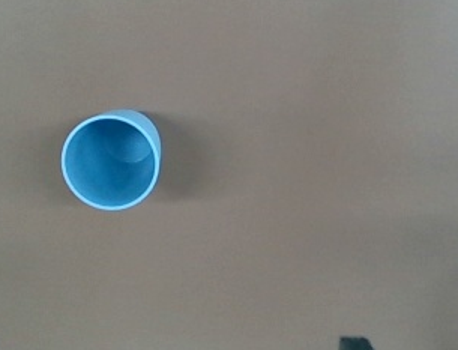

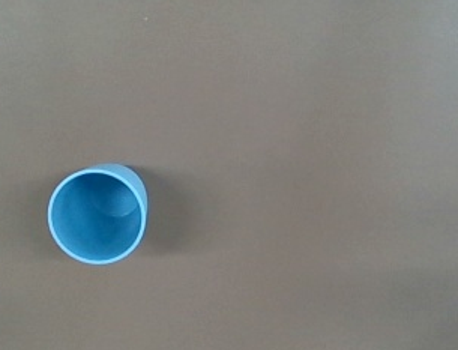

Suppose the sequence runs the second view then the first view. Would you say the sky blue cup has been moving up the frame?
Yes
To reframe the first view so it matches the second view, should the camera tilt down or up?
Up
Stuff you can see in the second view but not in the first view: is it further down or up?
Up
